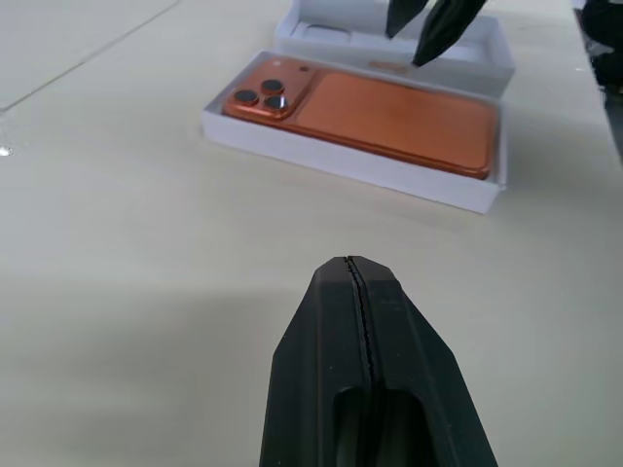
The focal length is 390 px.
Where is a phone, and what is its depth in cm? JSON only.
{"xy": [277, 97], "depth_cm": 23.0}
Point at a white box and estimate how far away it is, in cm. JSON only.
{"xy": [474, 195], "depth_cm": 20.6}
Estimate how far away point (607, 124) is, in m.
0.29
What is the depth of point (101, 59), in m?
0.31
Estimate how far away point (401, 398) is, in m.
0.06
